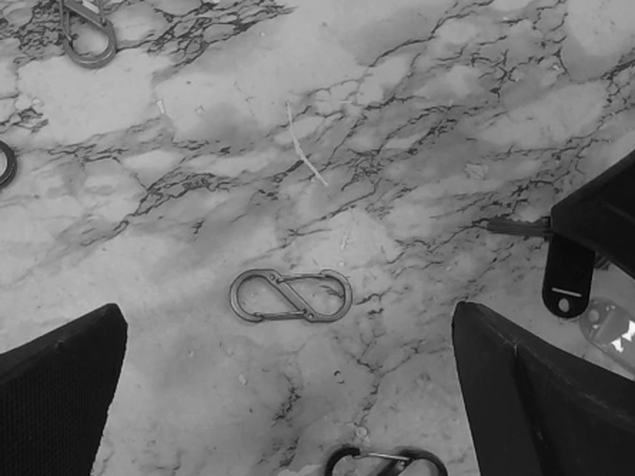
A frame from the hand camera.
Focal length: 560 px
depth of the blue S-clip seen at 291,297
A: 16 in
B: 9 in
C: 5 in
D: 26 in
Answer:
B: 9 in
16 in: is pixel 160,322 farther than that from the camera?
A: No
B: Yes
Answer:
A: No
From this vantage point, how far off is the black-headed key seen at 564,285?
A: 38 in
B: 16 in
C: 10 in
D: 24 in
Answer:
C: 10 in
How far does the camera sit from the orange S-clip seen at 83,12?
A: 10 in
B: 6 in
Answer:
A: 10 in
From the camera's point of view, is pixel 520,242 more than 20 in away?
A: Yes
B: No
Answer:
B: No
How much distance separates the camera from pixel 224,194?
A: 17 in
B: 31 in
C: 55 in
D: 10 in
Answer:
D: 10 in
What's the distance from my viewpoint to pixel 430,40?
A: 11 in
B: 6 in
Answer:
A: 11 in
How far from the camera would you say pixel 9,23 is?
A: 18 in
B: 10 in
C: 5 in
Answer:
B: 10 in
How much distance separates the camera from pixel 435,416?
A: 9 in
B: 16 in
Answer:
A: 9 in
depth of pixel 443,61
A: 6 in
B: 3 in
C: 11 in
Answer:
C: 11 in
